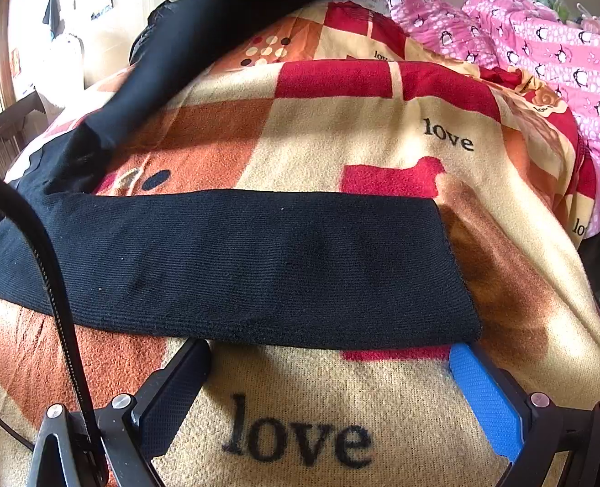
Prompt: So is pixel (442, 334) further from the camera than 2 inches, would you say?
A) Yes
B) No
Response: A

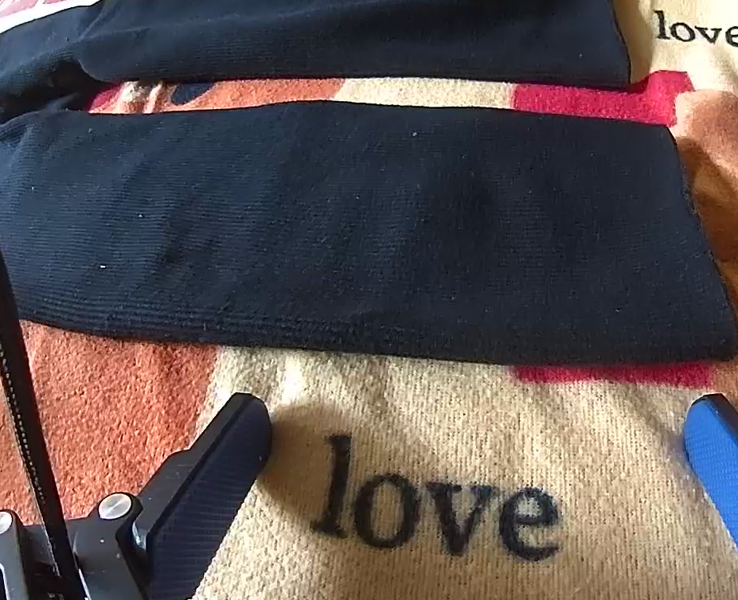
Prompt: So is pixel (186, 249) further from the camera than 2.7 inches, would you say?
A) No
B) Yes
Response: B

